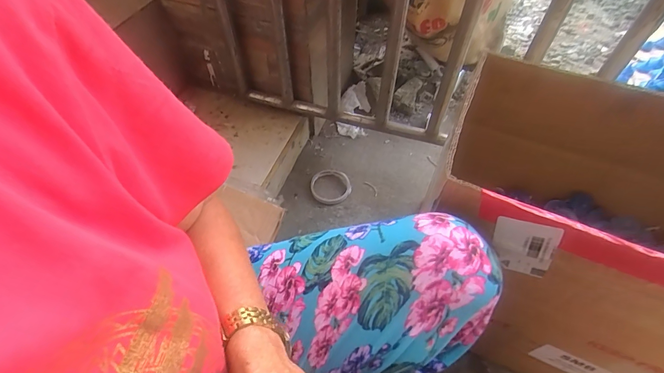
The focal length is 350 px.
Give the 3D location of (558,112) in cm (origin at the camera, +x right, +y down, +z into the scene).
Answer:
(30.0, -9.8, 45.9)

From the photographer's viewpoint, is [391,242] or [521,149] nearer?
[391,242]

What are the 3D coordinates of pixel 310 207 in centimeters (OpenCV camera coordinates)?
(-4.3, 4.2, 70.8)

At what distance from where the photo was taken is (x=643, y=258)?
269mm

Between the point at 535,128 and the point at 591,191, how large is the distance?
5.97 inches

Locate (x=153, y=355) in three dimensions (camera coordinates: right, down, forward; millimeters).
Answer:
(-84, 80, 163)

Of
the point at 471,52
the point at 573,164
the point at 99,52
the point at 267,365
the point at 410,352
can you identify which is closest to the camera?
the point at 99,52

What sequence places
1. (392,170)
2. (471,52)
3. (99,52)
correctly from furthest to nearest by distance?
(471,52) > (392,170) > (99,52)

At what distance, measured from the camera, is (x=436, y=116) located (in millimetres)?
619

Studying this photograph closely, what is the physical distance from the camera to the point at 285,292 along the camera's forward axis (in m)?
0.314

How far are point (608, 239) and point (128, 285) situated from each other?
0.331 meters

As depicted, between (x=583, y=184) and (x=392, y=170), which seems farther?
(x=392, y=170)

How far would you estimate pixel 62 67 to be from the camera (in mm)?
147

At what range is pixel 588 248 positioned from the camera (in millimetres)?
286

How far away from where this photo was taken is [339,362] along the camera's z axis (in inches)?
11.62

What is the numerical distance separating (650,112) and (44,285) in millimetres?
569

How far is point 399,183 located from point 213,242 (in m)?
0.523

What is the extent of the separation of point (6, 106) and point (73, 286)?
0.233ft

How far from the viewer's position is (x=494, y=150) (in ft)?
1.836

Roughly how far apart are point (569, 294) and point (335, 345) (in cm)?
23.2

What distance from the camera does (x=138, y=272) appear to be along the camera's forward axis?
16.0cm

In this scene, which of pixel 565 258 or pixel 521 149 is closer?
pixel 565 258

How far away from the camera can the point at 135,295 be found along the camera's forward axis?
158mm
